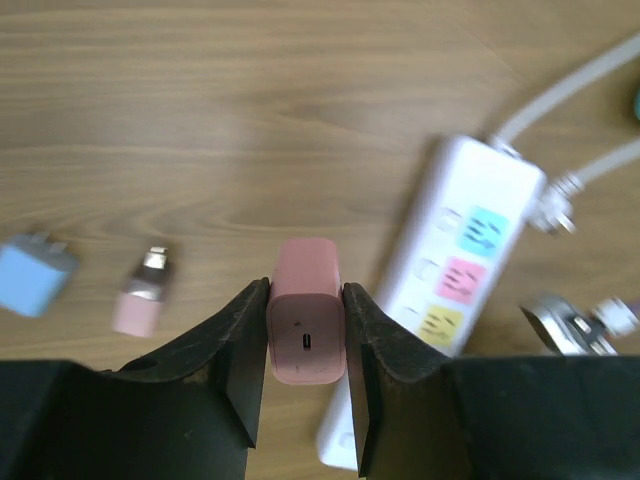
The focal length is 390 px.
Question: Who's closer to the camera, the blue adapter located at column 34, row 275 or the plug located at column 305, row 330? Answer in a sentence.
Answer: Of the blue adapter located at column 34, row 275 and the plug located at column 305, row 330, nearest the camera position is the plug.

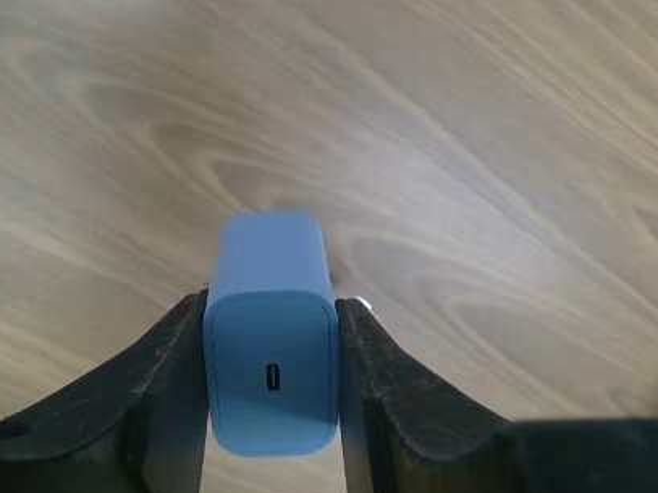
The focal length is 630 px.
Question: Who's closer to the camera, point column 471, row 91 or the blue plug located at column 264, row 267? Answer in a sentence.
Answer: Of point column 471, row 91 and the blue plug located at column 264, row 267, nearest the camera position is the blue plug located at column 264, row 267.

